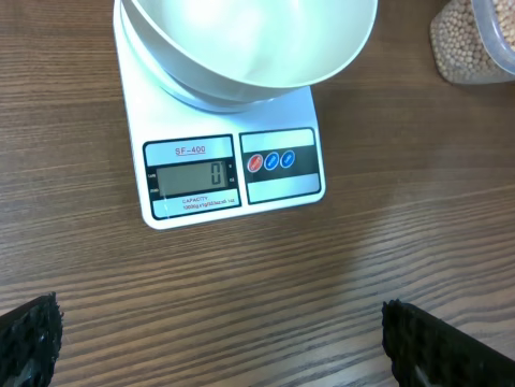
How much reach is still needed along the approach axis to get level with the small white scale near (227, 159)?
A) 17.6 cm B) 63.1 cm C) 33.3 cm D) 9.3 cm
A
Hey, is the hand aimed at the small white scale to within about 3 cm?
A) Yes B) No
A
